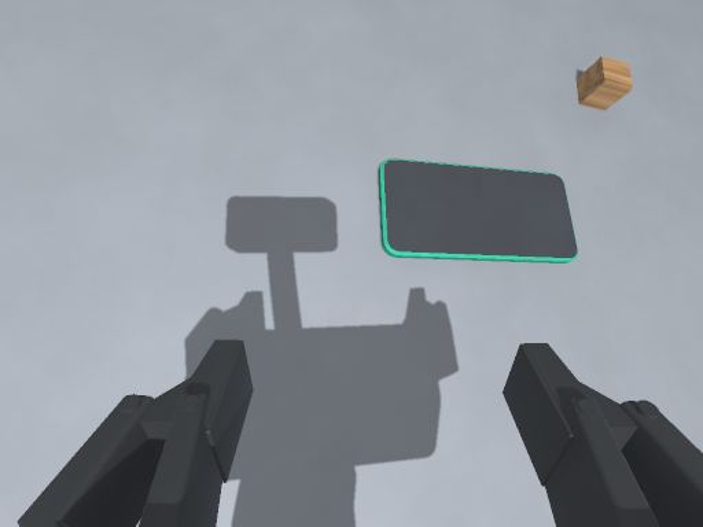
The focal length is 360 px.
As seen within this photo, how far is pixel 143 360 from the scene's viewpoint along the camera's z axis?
0.605 feet

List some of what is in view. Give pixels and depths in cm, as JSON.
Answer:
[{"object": "block", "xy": [604, 84], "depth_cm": 27.7}, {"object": "phone", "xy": [474, 213], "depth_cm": 23.9}]

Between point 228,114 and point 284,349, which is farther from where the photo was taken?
point 228,114

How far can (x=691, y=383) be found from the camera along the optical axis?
24.7 centimetres

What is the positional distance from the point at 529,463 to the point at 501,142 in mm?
219

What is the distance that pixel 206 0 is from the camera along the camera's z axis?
0.252 metres

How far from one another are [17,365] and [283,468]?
140mm

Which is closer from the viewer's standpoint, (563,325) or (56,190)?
(56,190)

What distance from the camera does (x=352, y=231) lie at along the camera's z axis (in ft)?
0.745

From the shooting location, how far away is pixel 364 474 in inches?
7.51

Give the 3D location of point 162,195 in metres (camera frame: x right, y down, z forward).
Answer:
(-0.111, -0.040, 0.209)

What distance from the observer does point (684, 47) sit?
349 millimetres

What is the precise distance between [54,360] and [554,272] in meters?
0.301

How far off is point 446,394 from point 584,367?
0.326ft

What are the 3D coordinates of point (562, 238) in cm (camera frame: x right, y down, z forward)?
(14.7, -1.8, 24.8)

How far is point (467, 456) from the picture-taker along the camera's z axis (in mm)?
204

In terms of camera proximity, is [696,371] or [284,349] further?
[696,371]

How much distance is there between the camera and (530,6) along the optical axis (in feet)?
1.051
